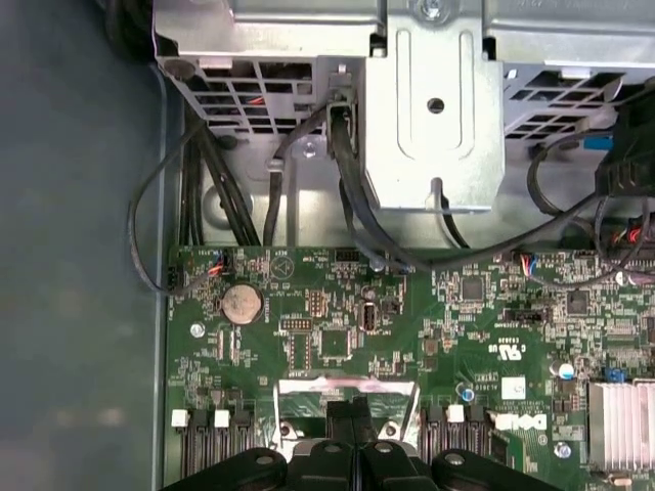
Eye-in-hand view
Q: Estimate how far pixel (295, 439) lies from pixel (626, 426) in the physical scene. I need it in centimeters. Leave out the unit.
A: 17.1
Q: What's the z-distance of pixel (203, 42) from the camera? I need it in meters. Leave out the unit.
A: 0.139
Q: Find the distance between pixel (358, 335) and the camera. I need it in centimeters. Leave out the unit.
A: 21.5
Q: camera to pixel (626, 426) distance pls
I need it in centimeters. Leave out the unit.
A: 20.7
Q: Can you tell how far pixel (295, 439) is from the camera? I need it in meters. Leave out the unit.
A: 0.203
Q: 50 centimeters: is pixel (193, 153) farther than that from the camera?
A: no
